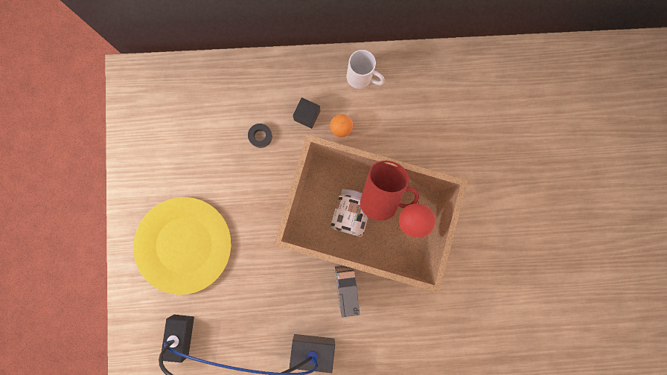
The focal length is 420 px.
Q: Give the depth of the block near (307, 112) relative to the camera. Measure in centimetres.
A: 106.8 cm
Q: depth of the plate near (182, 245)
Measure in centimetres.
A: 107.4 cm
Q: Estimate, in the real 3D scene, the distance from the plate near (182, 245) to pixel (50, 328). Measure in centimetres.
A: 121.7 cm
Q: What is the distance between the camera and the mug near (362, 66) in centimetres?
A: 113.5 cm
